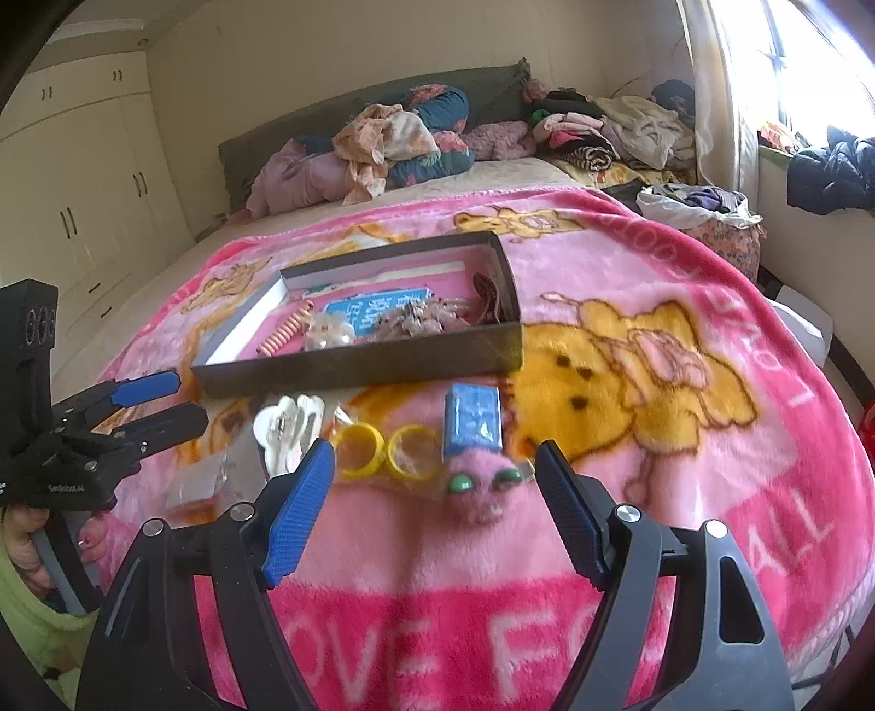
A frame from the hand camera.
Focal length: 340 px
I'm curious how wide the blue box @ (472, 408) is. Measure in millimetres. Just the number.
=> 31
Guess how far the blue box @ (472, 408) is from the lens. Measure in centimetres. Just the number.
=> 18.5
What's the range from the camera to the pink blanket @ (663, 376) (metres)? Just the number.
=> 0.205
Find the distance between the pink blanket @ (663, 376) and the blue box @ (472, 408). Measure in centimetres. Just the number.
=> 14.9
